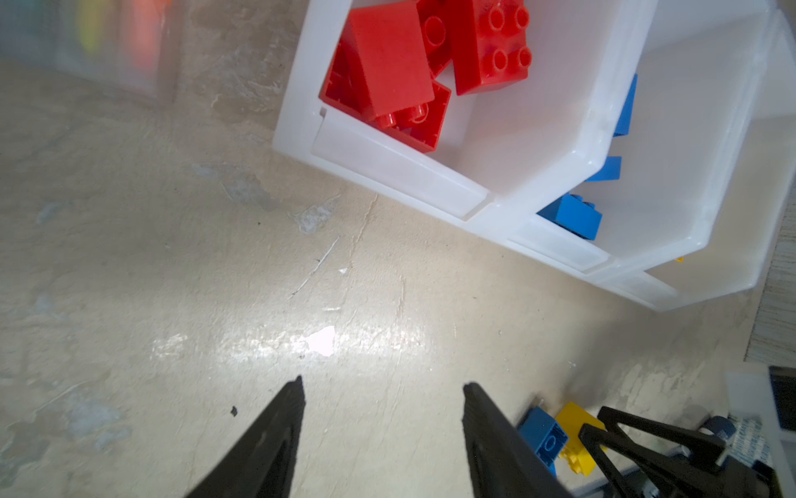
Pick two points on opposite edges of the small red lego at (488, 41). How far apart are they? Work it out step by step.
True size ≈ 3.7 cm
Edges: (451, 47), (525, 36)
Size in the image = √((525 - 451)² + (47 - 36)²) = 75 px
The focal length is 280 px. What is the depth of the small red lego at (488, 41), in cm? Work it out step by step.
Depth = focal length × true size / size in the image = 280 × 3.7 / 75 = 13.8 cm
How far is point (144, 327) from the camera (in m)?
0.134
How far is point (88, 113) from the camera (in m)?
0.116
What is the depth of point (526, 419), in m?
0.259
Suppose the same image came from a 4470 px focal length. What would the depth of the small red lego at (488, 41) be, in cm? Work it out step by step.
Depth = focal length × true size / size in the image = 4470 × 3.7 / 75 = 220.5 cm
